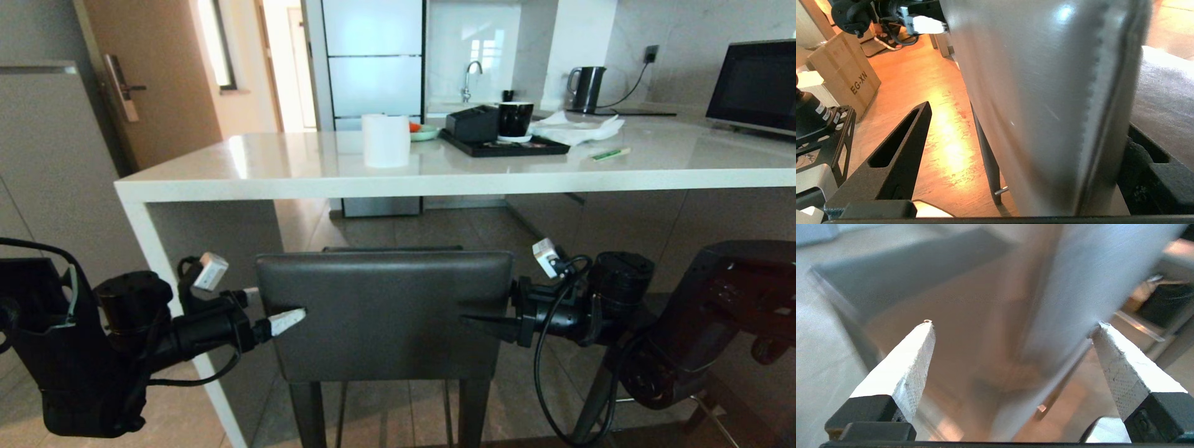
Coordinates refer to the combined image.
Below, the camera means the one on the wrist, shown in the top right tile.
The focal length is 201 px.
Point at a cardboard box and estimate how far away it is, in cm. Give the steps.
Pixel: (842, 68)
Edge pixels: (825, 43), (872, 101)
Size in pixels = √((872 − 825)² + (101 − 43)²) = 75 px
True size ≈ 46.0 cm
Distance = focal length × true size ÷ size in pixels = 201 × 46.0 ÷ 75 = 123.3 cm
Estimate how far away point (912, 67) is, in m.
1.78
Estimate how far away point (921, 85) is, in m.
1.54
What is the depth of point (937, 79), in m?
1.59
